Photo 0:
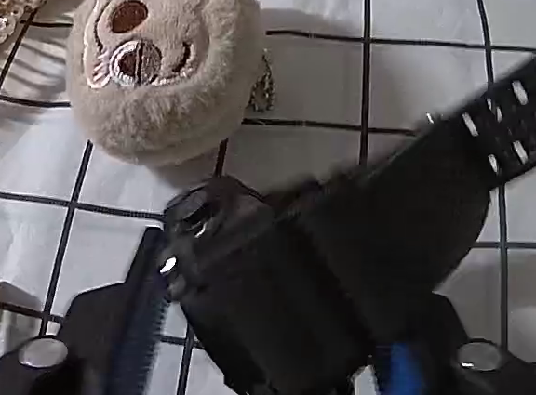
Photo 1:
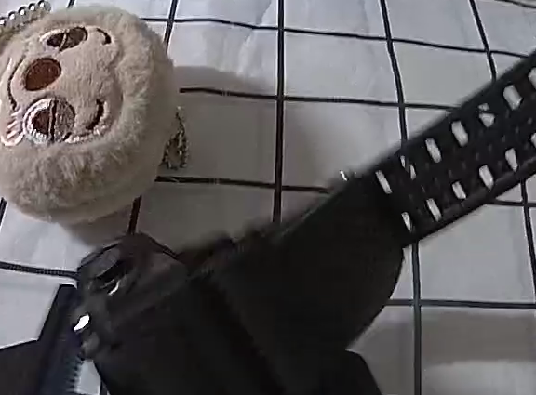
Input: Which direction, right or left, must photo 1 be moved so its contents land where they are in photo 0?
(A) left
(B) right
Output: (B) right
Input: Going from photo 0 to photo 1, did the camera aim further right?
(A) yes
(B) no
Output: (A) yes
